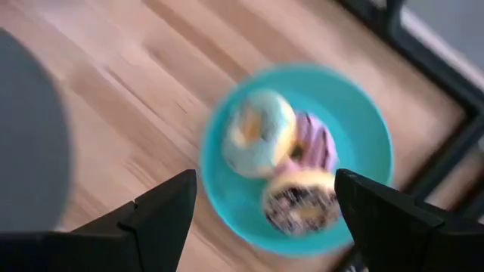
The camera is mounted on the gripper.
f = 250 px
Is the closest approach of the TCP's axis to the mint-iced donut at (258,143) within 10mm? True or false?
False
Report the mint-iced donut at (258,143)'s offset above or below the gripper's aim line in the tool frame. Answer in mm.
The up/down move of the end effector in its own frame that lines it up with the mint-iced donut at (258,143) is 28mm down.
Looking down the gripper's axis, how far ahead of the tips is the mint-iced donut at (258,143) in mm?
The forward distance from the fingertips along the gripper's axis to the mint-iced donut at (258,143) is 111mm.
